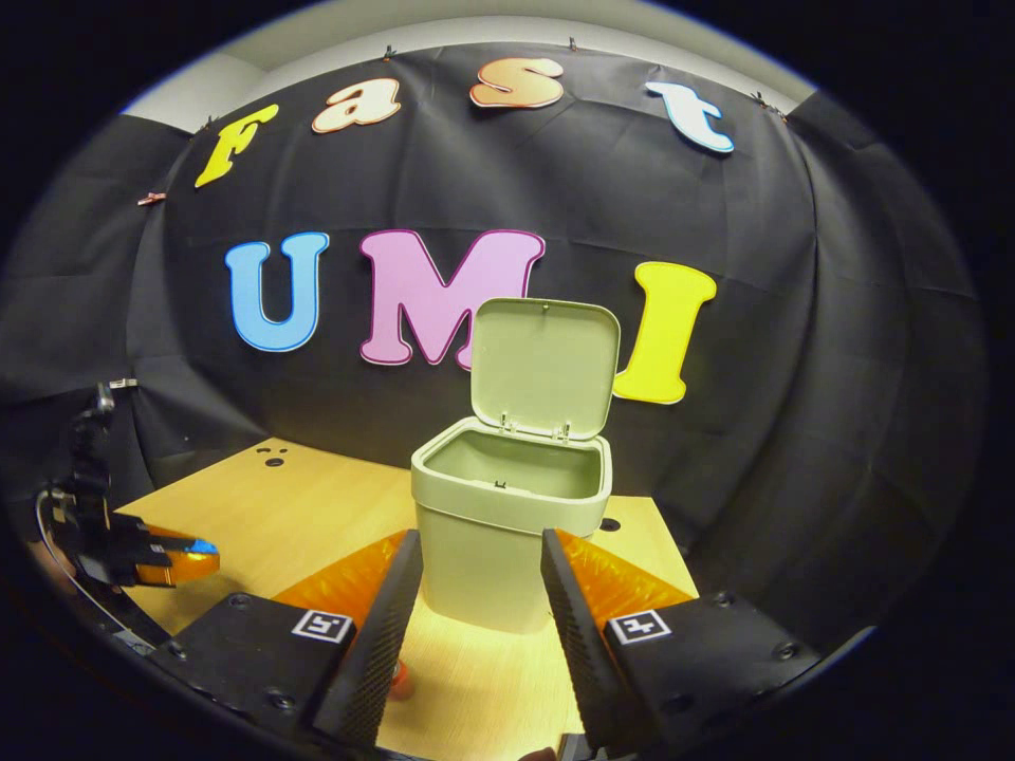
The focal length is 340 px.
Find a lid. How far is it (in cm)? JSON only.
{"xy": [546, 341], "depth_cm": 42.7}
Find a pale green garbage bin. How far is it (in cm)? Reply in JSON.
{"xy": [512, 474], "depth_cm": 51.1}
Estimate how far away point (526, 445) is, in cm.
47.9
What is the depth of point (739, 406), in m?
0.568
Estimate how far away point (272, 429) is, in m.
0.830
